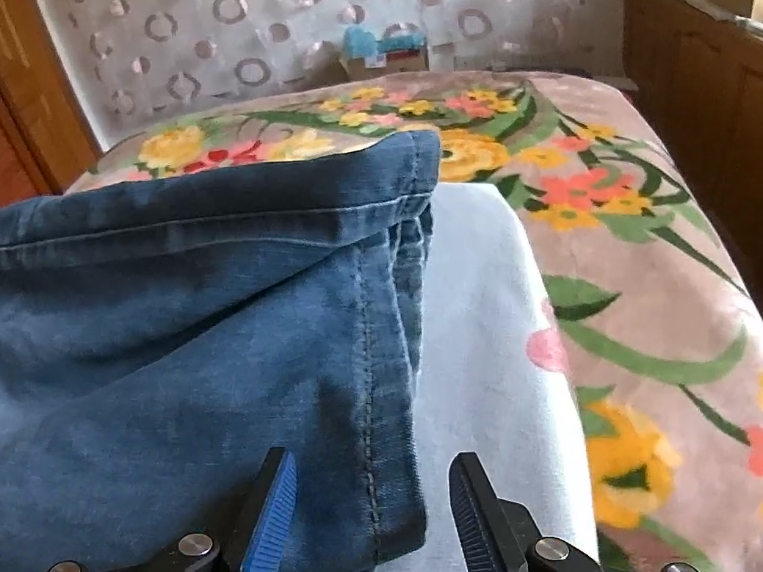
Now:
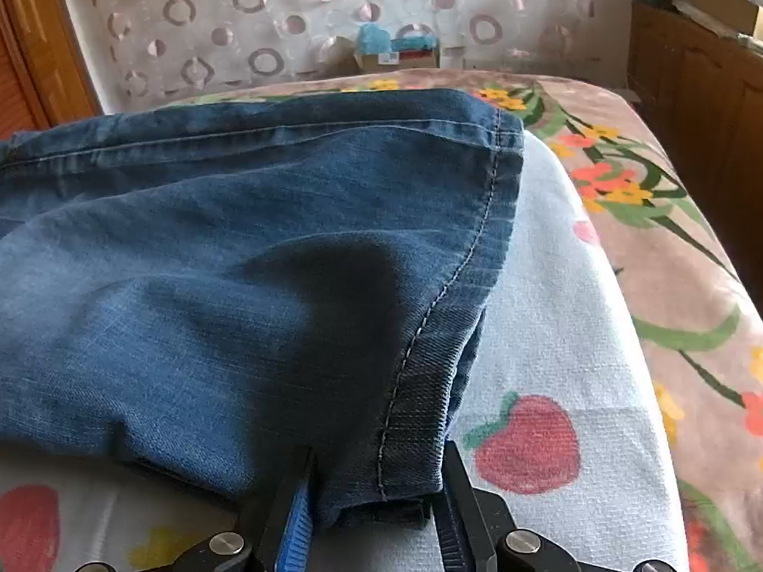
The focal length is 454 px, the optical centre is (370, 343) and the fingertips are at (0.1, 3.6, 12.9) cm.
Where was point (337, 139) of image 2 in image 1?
[229, 233]
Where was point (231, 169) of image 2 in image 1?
[133, 273]
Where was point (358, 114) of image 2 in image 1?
[249, 204]
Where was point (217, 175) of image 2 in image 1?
[122, 278]
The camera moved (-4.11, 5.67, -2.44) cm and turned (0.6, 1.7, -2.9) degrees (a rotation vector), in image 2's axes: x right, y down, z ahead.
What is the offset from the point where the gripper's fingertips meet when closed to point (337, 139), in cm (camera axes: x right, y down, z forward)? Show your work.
Same point in image 1: (229, 233)
Lens distortion: noticeable, but triangulation still works here
Corrected for the turn = (229, 233) rotated by (-0.6, -1.7, 2.9) degrees = (220, 230)
Parallax in x = 220 - 337 = -117 px
Pixels from centre = 220 - 370 = -150 px
Depth = (focal length × move right - pixels from centre × move ahead) / parallax = (454 × (-4.11) - (-150) × (-2.44)) / (-117) = (-1865.94 - 366) / (-117) = -2231.94 / (-117) = 19.1 cm
Right of the camera ≈ -1.5 cm
Down from the camera ≈ -9.3 cm
Offset = (right, down, depth) - fingertips = (-1.5, -9.3, 19.1) - (0.1, 3.6, 12.9) = (-1.6, -12.9, 6.2) cm
Would closing now pinch that exact spot? no
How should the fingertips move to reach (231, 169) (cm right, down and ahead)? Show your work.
Same point in image 1: (133, 273)
Lens distortion: too large to triangulate
Depth ≈ 20.6 cm
Right of the camera ≈ -6.9 cm
Down from the camera ≈ -8.6 cm
Offset = (right, down, depth) - fingertips = (-6.9, -8.6, 20.6) - (0.1, 3.6, 12.9) = (-7.0, -12.2, 7.7) cm
Would closing now pinch that exact spot? no
